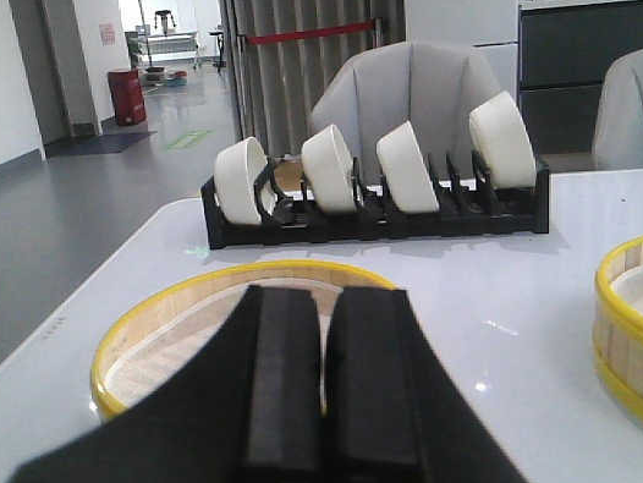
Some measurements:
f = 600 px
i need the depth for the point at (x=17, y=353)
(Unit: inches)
21.5 in.

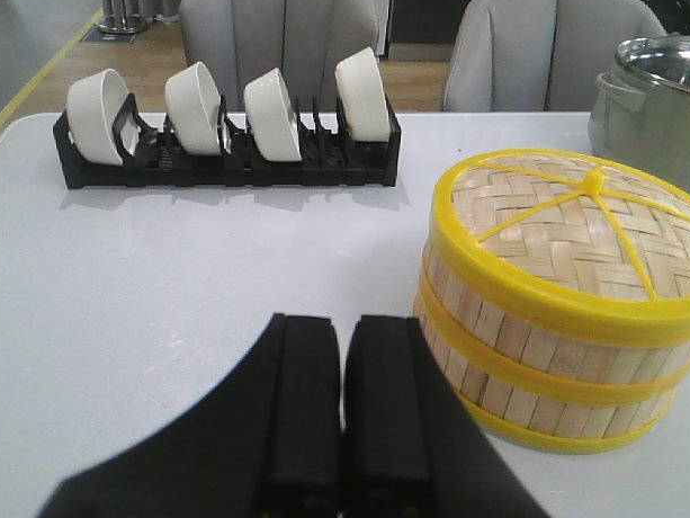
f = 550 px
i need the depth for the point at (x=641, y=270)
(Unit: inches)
14.0 in.

